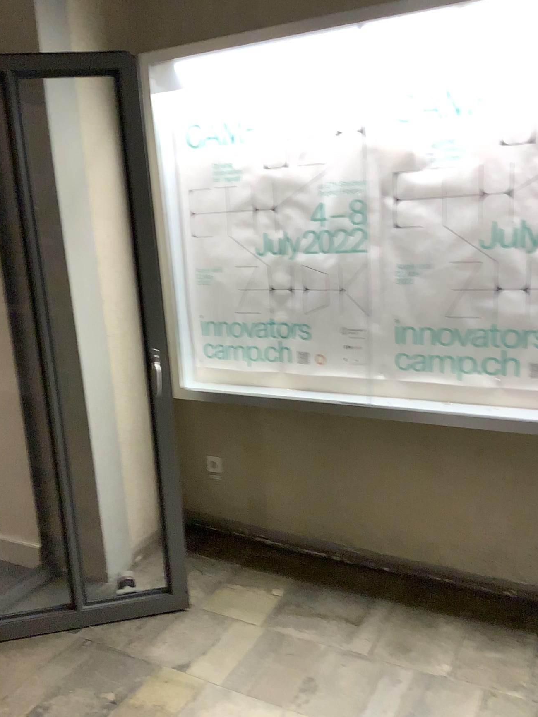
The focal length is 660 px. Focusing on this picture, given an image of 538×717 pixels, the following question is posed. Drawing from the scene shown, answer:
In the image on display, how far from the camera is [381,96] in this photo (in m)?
2.44

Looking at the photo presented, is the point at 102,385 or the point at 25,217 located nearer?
the point at 25,217

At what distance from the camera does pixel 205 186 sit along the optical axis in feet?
9.45

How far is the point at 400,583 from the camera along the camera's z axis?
2.78m

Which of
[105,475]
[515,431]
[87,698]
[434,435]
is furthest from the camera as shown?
[105,475]

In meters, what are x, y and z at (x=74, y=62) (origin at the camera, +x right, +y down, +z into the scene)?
(-0.66, -1.00, 2.22)

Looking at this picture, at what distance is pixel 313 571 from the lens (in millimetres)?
2920

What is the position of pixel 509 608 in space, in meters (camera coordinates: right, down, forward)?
(0.92, 0.96, 2.56)

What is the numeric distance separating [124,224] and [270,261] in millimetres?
701

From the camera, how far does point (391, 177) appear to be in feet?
8.18

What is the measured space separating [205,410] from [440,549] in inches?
48.7

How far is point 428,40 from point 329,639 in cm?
216

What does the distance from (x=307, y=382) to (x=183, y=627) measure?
110cm

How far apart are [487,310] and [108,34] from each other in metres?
1.91

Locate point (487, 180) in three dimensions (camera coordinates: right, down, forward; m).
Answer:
(0.77, -0.63, 2.33)

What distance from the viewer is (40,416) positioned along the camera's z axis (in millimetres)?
2500

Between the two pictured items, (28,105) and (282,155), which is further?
(282,155)

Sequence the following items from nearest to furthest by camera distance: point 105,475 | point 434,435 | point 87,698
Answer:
1. point 87,698
2. point 434,435
3. point 105,475

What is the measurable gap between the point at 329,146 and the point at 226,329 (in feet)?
3.01

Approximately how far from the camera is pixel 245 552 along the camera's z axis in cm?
310

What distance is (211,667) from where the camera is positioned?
91.7 inches

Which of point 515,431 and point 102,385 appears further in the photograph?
point 102,385

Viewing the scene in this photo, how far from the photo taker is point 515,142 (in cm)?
227
